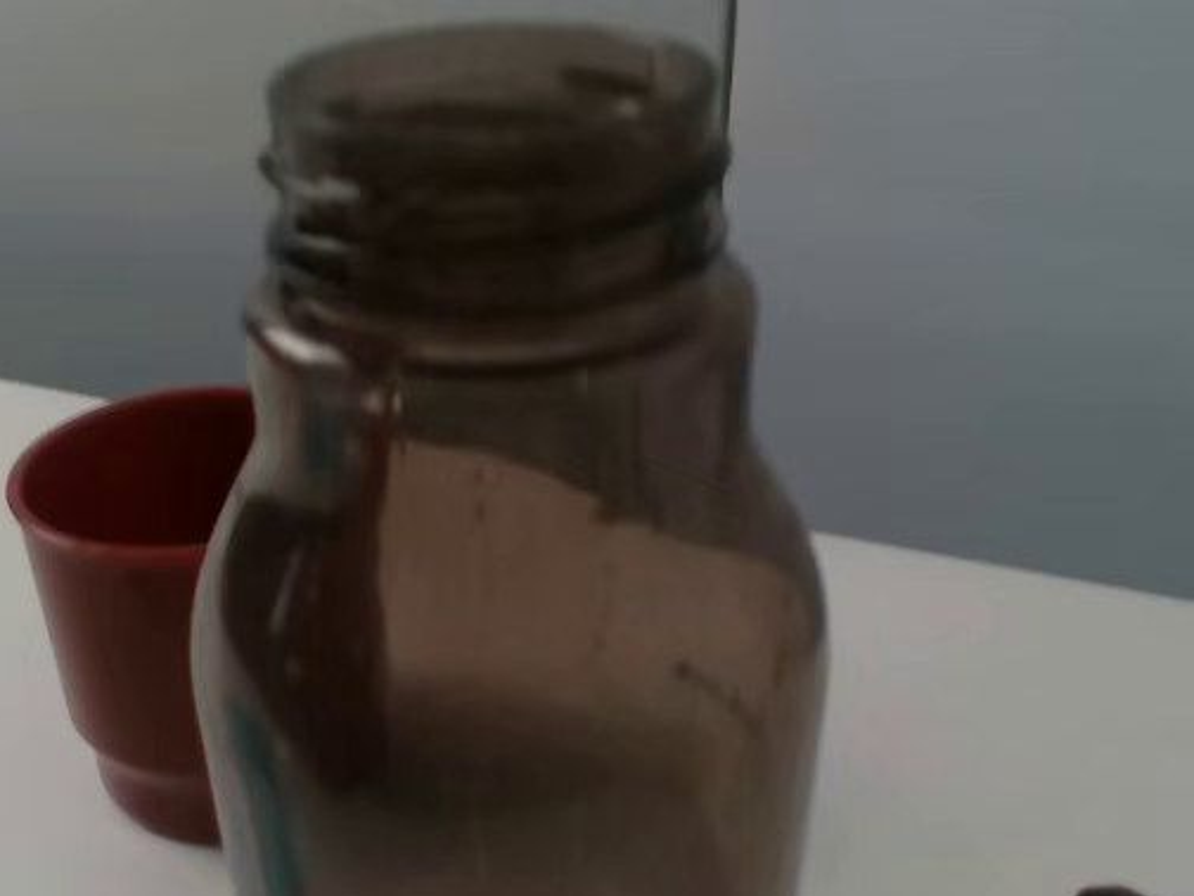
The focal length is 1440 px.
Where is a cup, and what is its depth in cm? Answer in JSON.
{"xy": [117, 496], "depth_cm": 35.1}
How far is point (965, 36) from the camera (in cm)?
46.5
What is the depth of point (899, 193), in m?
0.50
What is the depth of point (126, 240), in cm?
67.5
